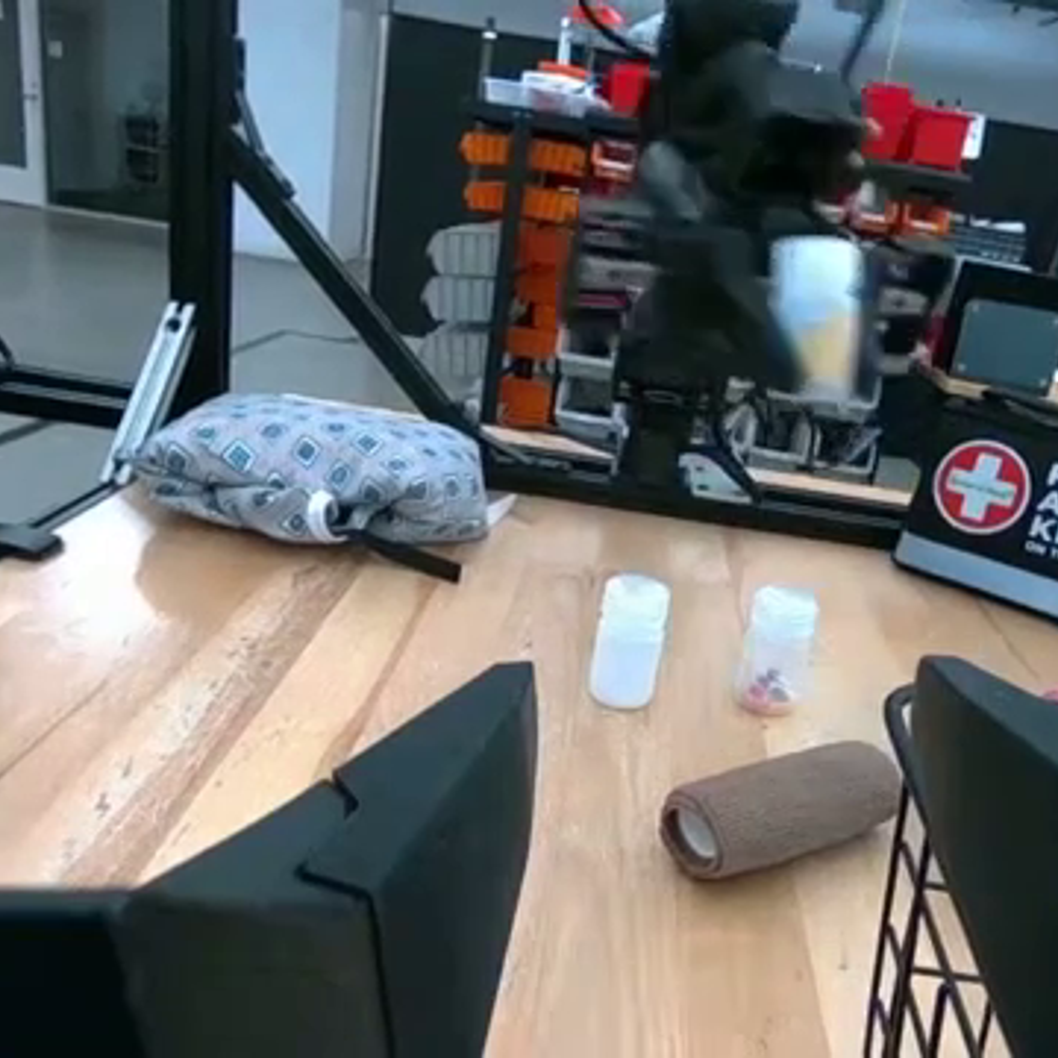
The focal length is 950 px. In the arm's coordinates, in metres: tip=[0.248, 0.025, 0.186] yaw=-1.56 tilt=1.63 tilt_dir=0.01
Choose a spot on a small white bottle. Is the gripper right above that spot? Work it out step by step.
Small white bottle: pixel (636, 603)
Spot straight below the gripper: below the image
Error right in the image ≈ 0.009 m
Error up in the image ≈ 0.331 m
Image right, in the arm's axes = (cos(yaw), sin(yaw)) = (cos(-1.56), sin(-1.56)) = (0.011, -1.000)
Image up, in the arm's axes = (-sin(yaw), cos(yaw)) = (1.000, 0.011)
Move = error right × image right + error up × image up = 0.009 × (0.011, -1.000) + 0.331 × (1.000, 0.011) = (0.331, -0.005) m
New position = tip + move = (0.248, 0.025) + (0.331, -0.005) = (0.579, 0.020) m
Length of the move = √(0.331² + (-0.005)²) = 0.331 m
Lined up (within 0.02 m)? 0.331 ≥ 0.02, so no
